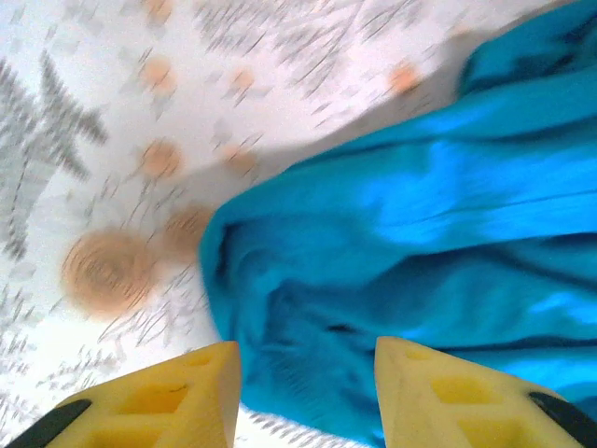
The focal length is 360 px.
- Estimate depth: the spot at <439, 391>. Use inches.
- 2.8 in
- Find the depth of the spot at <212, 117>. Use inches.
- 7.1 in
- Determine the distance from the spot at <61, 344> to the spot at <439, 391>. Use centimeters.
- 16.4 cm
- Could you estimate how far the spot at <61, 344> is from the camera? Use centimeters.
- 16.1 cm
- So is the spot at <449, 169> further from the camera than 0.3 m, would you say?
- Nope
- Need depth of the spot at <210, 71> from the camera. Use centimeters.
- 18.2 cm
